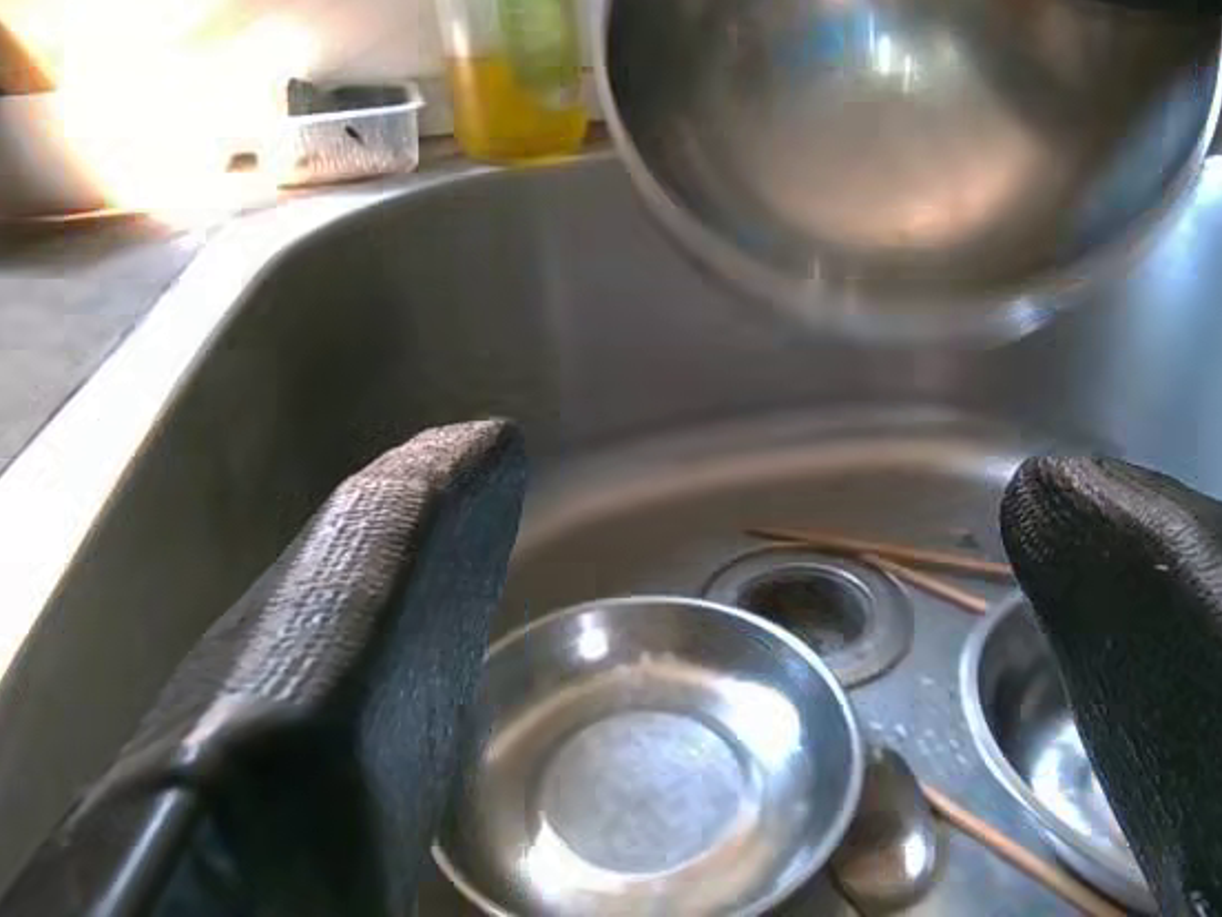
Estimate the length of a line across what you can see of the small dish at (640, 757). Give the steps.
True span ~ 14.8 cm
Opposite edges: (481, 757), (862, 757)
Span in pixels = 862 - 481 = 381 px
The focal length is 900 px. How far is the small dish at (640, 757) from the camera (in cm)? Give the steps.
Distance from the camera = focal length * true span / span in pixels = 900 * 14.8 / 381 = 35.0 cm
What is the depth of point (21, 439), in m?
0.224
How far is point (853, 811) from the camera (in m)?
0.314
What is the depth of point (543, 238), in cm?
47.5
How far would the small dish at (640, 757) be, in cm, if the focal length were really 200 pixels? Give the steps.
Distance from the camera = focal length * true span / span in pixels = 200 * 14.8 / 381 = 7.8 cm
